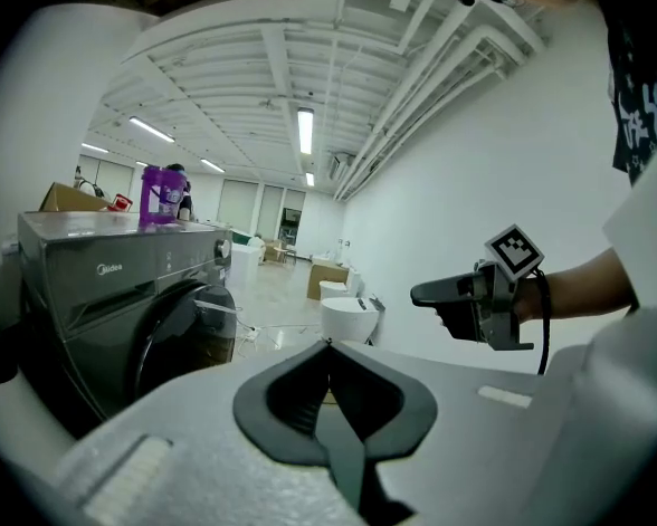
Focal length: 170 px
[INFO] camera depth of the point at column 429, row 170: 140 centimetres
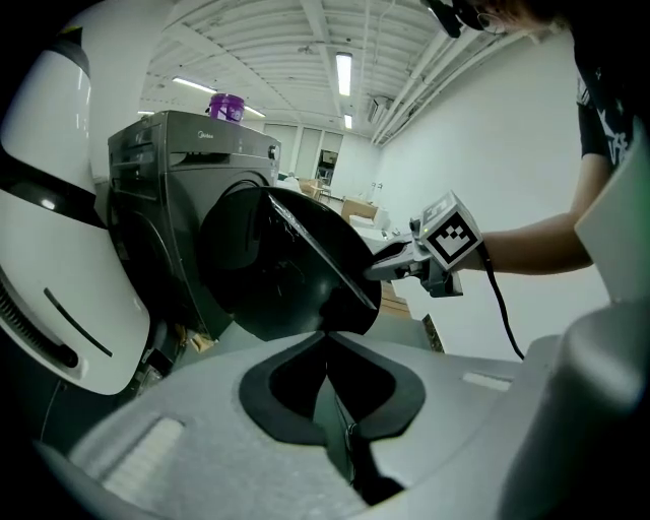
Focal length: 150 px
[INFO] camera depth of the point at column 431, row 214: 19 centimetres
